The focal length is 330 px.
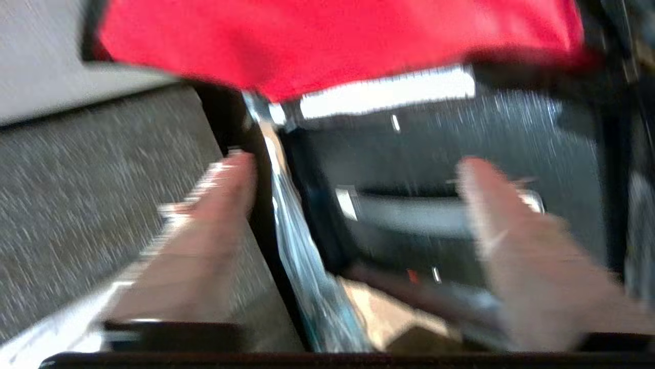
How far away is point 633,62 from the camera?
0.160 m

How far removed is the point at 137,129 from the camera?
56.7 centimetres

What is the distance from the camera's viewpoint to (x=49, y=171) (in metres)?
0.494

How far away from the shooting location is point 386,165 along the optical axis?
0.308 meters

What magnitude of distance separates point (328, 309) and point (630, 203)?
0.680 m

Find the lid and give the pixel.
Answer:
(333,36)

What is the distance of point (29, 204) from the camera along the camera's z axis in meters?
0.481

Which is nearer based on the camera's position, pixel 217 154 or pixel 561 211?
pixel 561 211

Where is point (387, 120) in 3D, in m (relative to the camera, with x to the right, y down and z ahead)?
(0.053, -0.056, 0.283)

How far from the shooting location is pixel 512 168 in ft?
0.744

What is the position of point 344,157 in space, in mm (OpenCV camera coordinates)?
(19, -29, 342)

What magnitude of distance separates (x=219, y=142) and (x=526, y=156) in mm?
578

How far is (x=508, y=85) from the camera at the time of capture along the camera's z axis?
0.667 ft

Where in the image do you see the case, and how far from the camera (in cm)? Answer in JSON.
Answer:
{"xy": [435, 148], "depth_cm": 26.4}

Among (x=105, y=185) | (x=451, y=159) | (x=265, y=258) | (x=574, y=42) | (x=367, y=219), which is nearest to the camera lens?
(x=574, y=42)

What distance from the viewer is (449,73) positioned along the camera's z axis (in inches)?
8.78

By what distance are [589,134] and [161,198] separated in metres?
0.610

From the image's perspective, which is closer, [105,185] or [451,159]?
[451,159]

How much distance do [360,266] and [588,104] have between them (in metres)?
0.285
